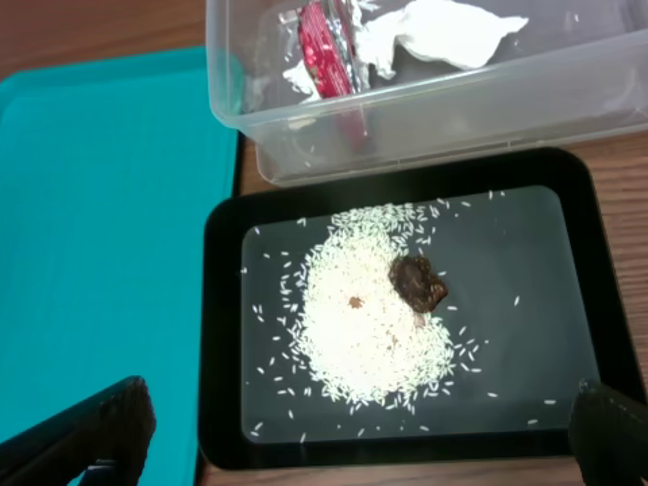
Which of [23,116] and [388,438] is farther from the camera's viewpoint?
[23,116]

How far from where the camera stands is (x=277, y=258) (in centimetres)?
35.4

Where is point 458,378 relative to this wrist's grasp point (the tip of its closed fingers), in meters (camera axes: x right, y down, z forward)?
(0.083, 0.057, 0.195)

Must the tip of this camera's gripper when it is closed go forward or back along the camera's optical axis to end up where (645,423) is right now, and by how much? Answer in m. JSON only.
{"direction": "back", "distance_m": 0.027}

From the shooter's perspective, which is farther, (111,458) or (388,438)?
(388,438)

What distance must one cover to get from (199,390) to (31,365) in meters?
0.19

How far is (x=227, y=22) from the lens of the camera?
32.0 centimetres

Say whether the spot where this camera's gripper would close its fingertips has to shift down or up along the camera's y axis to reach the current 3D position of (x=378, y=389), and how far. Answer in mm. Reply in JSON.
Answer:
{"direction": "down", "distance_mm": 67}

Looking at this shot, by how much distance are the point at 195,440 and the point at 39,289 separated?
0.21 meters

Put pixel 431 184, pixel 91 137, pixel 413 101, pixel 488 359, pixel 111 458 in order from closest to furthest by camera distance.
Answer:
1. pixel 111 458
2. pixel 413 101
3. pixel 488 359
4. pixel 431 184
5. pixel 91 137

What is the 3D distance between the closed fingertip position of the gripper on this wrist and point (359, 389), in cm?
22.3

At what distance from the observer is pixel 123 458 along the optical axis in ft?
0.29

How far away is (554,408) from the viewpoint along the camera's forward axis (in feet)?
0.88

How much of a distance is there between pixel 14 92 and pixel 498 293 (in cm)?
53.2

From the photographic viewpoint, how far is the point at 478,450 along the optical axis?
0.25 metres

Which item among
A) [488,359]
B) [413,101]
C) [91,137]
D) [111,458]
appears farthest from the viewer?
[91,137]

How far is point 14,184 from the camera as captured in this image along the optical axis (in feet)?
1.51

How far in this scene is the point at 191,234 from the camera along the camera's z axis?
38.4 cm

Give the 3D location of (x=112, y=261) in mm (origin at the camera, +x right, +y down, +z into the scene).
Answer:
(-184, 16, 399)

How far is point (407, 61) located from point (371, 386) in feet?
0.86

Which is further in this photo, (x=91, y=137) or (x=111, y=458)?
(x=91, y=137)

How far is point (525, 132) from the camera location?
0.32 meters

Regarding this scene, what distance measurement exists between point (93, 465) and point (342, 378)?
0.24 metres

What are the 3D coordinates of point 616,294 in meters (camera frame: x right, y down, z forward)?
(0.172, 0.031, 0.244)

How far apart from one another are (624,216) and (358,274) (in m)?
0.19

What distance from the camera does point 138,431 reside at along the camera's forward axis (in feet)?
0.31

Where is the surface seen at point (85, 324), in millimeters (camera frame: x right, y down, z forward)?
(-201, 69, 387)
